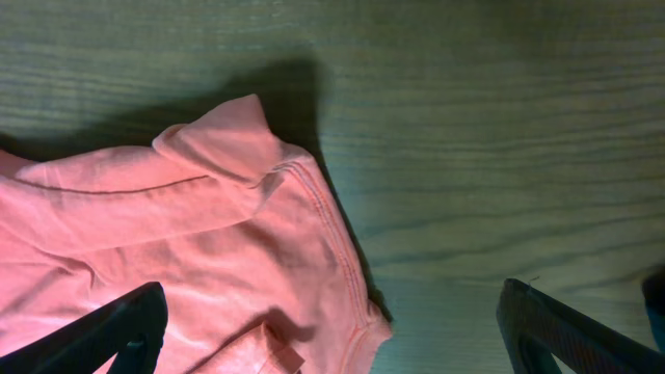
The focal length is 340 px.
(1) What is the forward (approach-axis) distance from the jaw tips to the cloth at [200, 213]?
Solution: ~91 mm.
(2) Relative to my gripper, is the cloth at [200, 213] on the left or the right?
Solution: Left.
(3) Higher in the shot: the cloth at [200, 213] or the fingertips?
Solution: The cloth at [200, 213].
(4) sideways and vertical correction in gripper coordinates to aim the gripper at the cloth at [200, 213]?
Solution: 72 mm to the left; 21 mm down.
